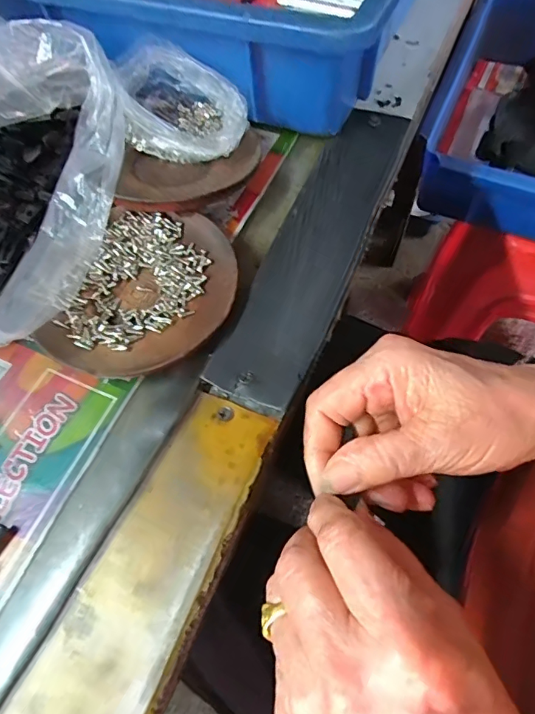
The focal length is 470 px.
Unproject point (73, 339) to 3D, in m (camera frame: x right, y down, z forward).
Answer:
(-0.104, -0.009, 0.250)

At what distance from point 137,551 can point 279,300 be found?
144 mm

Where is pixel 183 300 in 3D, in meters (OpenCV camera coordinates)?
(-0.047, -0.032, 0.261)

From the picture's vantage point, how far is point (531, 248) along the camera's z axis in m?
0.449

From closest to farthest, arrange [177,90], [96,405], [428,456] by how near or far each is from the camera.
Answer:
[428,456]
[96,405]
[177,90]

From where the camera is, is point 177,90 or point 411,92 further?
point 411,92

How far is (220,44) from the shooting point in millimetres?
274

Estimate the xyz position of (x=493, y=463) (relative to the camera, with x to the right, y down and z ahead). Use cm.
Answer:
(9.6, 4.5, 19.7)

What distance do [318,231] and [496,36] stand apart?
45.4 centimetres

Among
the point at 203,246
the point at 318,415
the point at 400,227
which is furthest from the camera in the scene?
the point at 400,227

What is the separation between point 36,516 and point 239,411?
10.8cm

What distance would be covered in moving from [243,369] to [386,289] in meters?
0.854

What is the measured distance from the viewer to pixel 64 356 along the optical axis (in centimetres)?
24.0

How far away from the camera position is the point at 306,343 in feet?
0.811

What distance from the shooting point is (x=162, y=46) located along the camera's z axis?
0.290 metres

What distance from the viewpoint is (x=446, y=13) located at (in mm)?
403

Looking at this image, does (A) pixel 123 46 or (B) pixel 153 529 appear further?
(A) pixel 123 46

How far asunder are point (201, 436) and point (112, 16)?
261mm

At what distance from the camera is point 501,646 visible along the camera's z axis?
23.5 cm

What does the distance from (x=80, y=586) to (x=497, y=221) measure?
44.0 cm

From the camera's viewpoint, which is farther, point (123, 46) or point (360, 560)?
point (123, 46)

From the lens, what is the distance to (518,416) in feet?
0.641

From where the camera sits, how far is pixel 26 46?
11.34 inches
